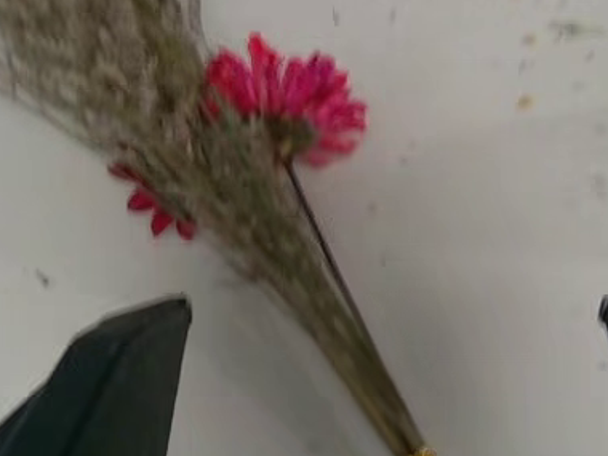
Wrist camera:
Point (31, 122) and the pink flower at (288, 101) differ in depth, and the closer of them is the pink flower at (288, 101).
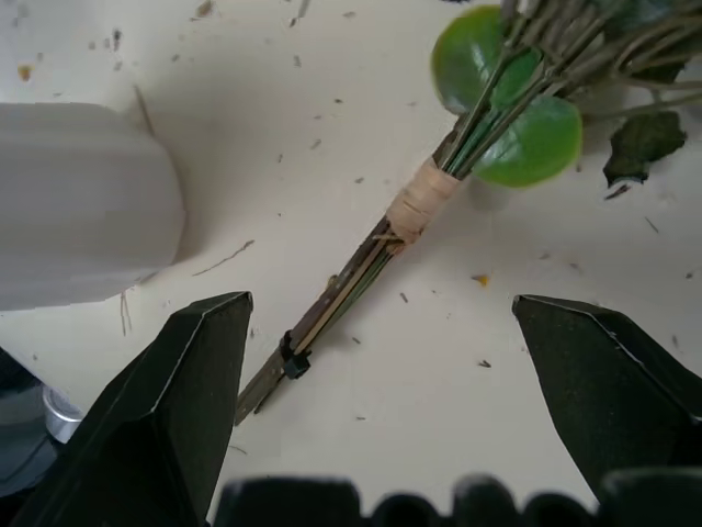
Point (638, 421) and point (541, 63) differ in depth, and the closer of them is point (638, 421).
